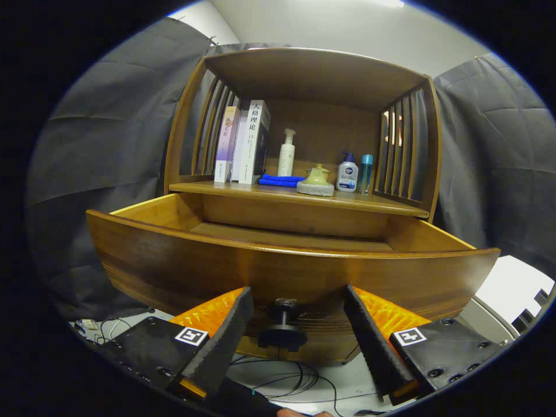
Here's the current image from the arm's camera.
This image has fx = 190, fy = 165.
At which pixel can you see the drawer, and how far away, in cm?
<287, 272>, 12.6 cm
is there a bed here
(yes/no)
no
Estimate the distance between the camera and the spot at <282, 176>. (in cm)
50.3 cm
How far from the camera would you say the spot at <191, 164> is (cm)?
43.5 cm
